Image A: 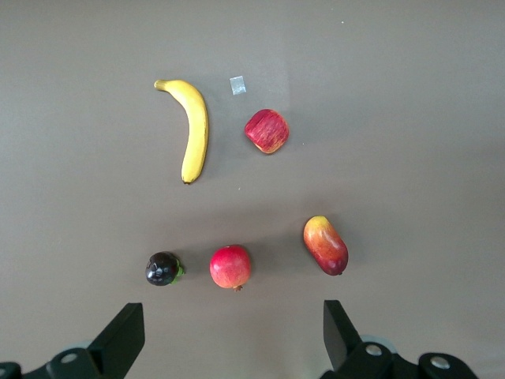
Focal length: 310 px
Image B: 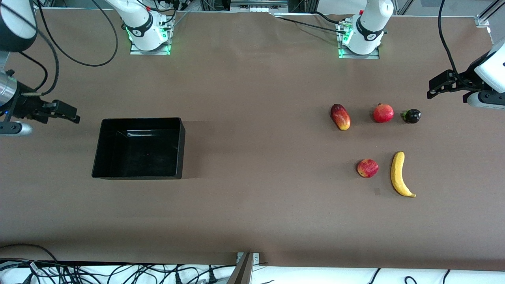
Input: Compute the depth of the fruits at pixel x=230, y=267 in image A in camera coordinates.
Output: 55.8cm
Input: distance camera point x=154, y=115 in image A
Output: 56.6cm
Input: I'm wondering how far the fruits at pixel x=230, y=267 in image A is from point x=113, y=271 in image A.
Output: 25.3cm
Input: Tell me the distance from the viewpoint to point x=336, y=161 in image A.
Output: 58.4cm
